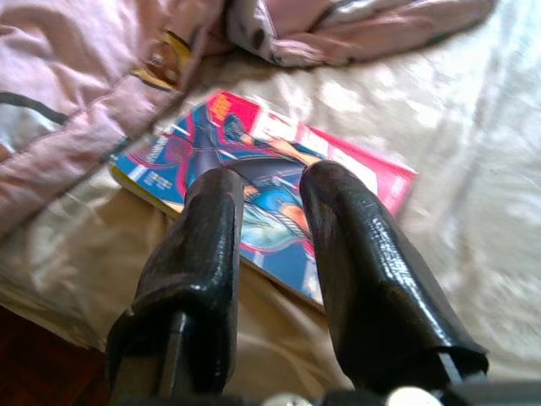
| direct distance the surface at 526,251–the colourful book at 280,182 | 7.5in. |
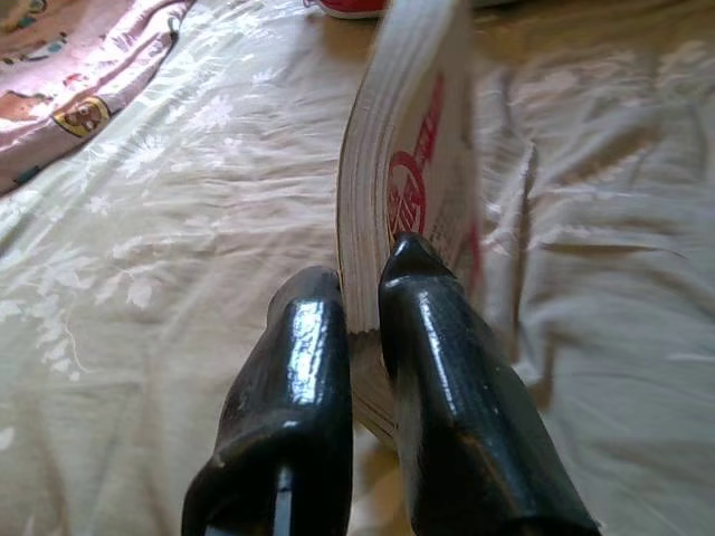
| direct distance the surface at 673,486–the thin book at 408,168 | 8.5in. |
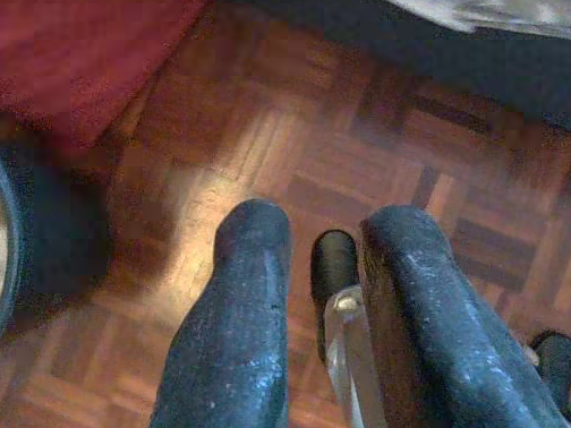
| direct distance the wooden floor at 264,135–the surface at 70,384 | 18.6in. |
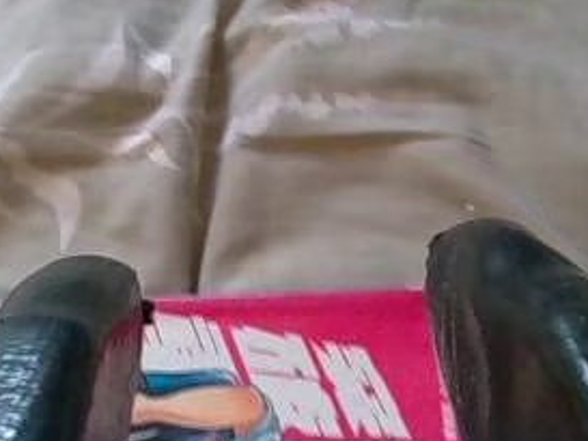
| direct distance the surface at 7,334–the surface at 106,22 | 12.2in. |
